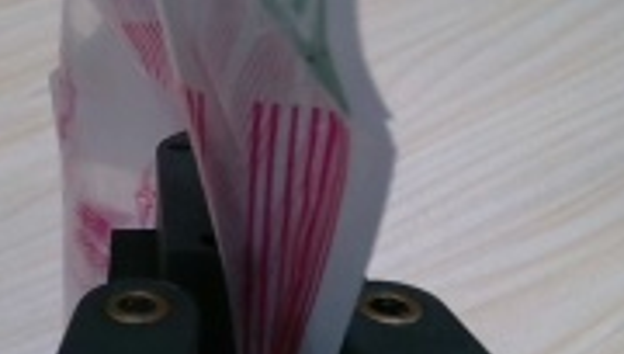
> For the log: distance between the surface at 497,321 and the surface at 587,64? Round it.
approx. 15 centimetres
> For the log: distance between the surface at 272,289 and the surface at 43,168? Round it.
approx. 24 centimetres
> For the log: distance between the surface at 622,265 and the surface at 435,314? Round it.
approx. 26 centimetres
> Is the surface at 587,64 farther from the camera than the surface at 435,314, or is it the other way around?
the surface at 587,64
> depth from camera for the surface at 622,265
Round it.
approx. 31 centimetres
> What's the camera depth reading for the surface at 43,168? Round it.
approx. 30 centimetres
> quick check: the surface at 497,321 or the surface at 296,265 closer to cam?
the surface at 296,265
